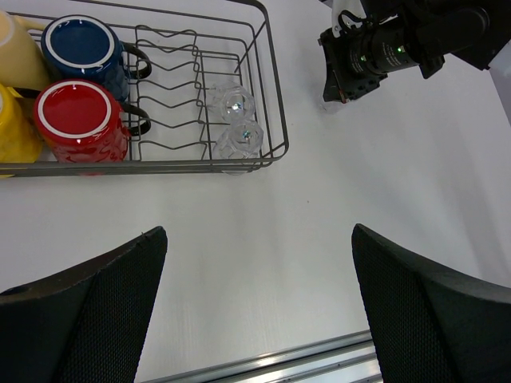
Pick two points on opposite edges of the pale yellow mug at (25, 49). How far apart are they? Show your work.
True size ≈ 7.5 cm
Edges: (25, 18), (25, 88)
Apparent size = 88 - 18 = 70 px
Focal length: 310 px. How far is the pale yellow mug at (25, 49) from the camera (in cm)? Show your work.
Distance from the camera = focal length * true size / apparent size = 310 * 7.5 / 70 = 33.2 cm
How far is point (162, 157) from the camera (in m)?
0.454
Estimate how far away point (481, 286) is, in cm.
7.6
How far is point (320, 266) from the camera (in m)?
0.480
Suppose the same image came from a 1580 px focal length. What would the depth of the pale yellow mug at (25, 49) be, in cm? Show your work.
Distance from the camera = focal length * true size / apparent size = 1580 * 7.5 / 70 = 169.3 cm
